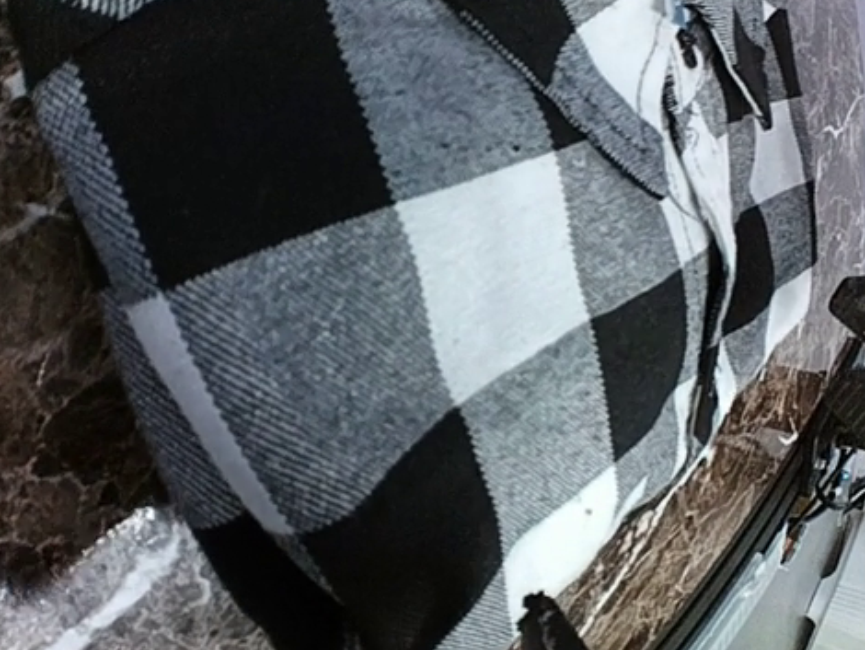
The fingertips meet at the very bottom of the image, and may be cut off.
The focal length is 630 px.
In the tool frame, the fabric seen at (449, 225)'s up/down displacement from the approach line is 56 millimeters up.
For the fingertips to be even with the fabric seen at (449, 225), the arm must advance 32 millimeters.
